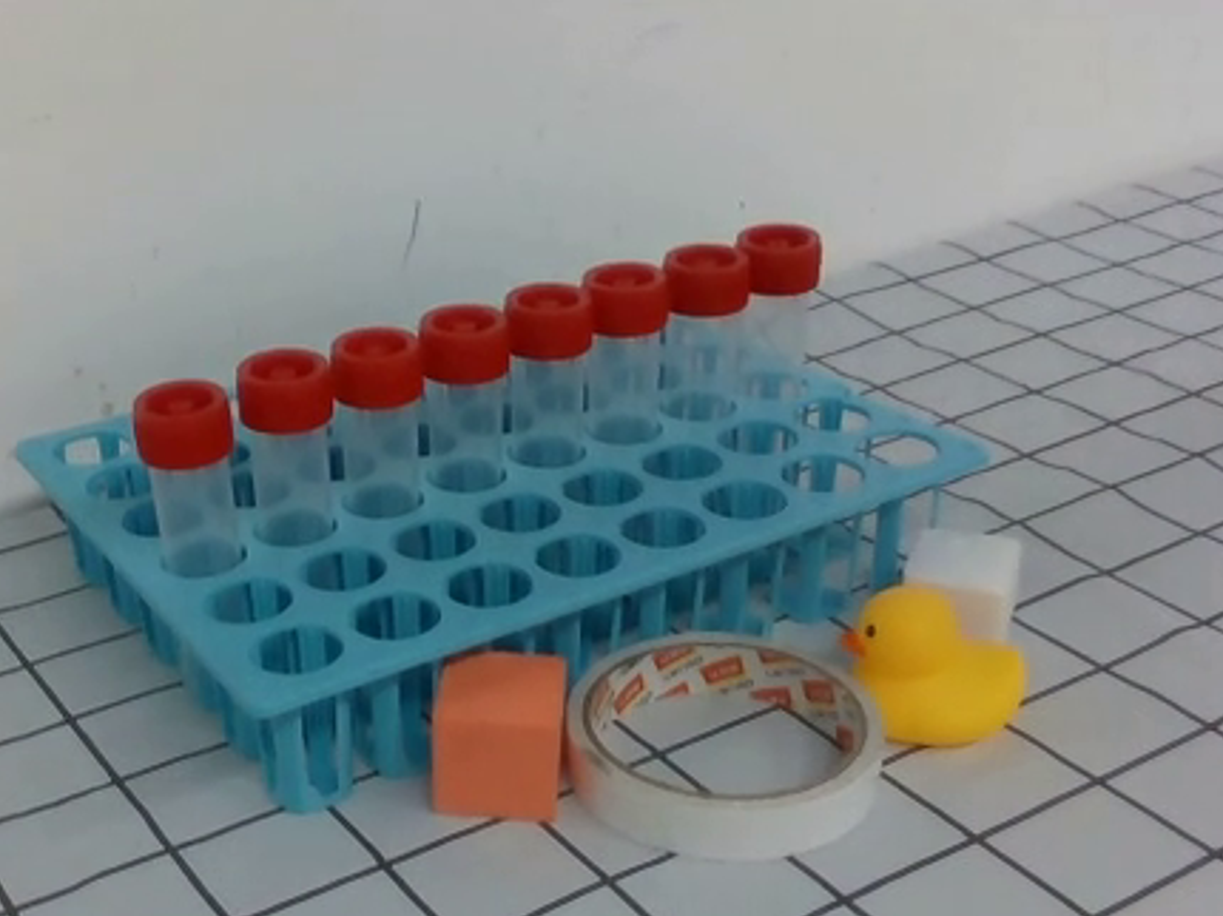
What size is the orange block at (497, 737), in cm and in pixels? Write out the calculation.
Physical size ≈ 4.8 cm
Edges: (493, 814), (502, 652)
Size in the image = √((502 - 493)² + (814 - 652)²) = 162 px
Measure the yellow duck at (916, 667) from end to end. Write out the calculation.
Physical size ≈ 5.3 cm
Edges: (857, 623), (999, 728)
Size in the image = √((999 - 857)² + (728 - 623)²) = 177 px
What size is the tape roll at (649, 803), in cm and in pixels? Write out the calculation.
Physical size ≈ 9.1 cm
Edges: (567, 746), (883, 746)
Size in the image = 883 - 567 = 316 px
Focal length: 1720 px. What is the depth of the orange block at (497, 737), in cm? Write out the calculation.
Depth = focal length · physical size / size in the image = 1720 · 4.8 / 162 = 51.0 cm
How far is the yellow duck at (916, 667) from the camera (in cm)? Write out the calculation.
Depth = focal length · physical size / size in the image = 1720 · 5.3 / 177 = 51.5 cm
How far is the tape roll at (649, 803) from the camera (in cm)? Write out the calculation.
Depth = focal length · physical size / size in the image = 1720 · 9.1 / 316 = 49.5 cm
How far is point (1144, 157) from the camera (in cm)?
102.5
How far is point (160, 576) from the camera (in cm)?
53.8
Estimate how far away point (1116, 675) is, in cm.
56.4
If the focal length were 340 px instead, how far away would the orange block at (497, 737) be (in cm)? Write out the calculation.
Depth = focal length · physical size / size in the image = 340 · 4.8 / 162 = 10.1 cm
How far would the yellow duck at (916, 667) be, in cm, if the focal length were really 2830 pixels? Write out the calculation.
Depth = focal length · physical size / size in the image = 2830 · 5.3 / 177 = 84.7 cm
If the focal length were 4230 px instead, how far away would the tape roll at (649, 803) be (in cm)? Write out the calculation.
Depth = focal length · physical size / size in the image = 4230 · 9.1 / 316 = 121.8 cm
